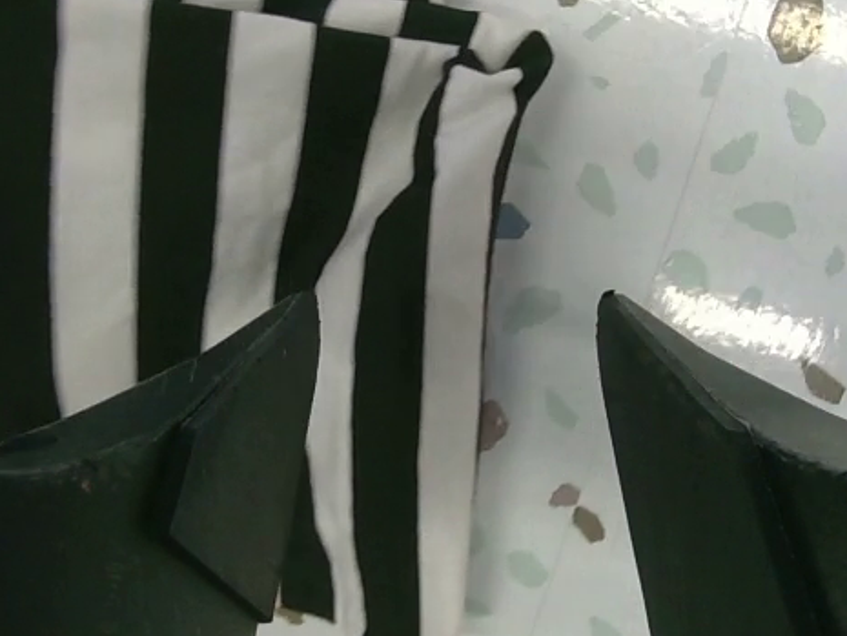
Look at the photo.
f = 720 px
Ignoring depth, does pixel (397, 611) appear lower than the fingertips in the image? Yes.
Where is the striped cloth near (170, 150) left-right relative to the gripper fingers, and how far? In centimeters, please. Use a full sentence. Taken left-right from the claw, the striped cloth near (170, 150) is located 7.2 centimeters to the left.
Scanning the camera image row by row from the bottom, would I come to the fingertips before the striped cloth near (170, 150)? Yes.
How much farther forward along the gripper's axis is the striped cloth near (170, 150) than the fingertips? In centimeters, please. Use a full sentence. The striped cloth near (170, 150) lies ahead of the gripper tips, along the gripper axis, by 4.8 centimeters.
